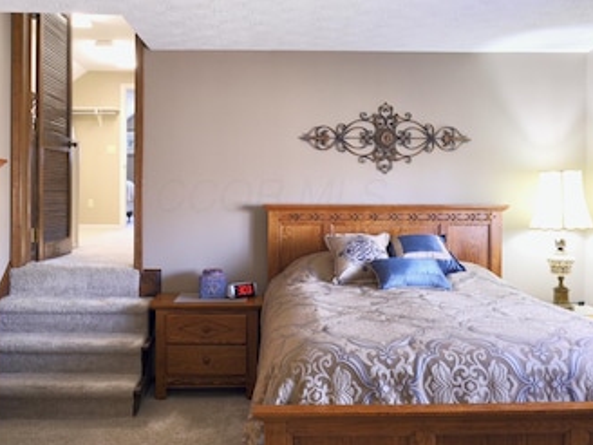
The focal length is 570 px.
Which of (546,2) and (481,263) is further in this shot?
(481,263)

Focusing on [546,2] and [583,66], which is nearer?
[546,2]

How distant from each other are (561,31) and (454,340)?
2439mm

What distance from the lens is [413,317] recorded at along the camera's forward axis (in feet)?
8.74

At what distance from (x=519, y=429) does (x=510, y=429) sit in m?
0.03

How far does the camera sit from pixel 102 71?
769 centimetres

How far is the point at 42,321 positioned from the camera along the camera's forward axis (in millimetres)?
3802

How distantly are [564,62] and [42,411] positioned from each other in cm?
433

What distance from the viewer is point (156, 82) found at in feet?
13.4

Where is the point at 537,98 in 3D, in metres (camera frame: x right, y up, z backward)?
(1.79, 0.93, -4.27)

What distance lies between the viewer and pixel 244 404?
3723 mm

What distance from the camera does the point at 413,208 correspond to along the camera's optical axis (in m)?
4.15

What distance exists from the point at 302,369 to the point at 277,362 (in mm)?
155

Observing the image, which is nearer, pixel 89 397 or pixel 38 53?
pixel 89 397

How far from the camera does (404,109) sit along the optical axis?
166 inches

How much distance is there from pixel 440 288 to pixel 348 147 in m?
1.33

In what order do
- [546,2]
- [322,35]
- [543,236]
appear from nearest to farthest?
1. [546,2]
2. [322,35]
3. [543,236]

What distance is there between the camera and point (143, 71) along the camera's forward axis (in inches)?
160

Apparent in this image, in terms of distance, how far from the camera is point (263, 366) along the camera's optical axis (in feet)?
8.04

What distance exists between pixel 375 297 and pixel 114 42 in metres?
4.58

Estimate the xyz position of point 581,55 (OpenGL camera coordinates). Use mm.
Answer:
(2118, 1257, -4275)

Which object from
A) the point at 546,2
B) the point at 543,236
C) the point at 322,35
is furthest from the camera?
the point at 543,236

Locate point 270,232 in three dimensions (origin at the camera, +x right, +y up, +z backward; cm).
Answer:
(-20, -7, -410)
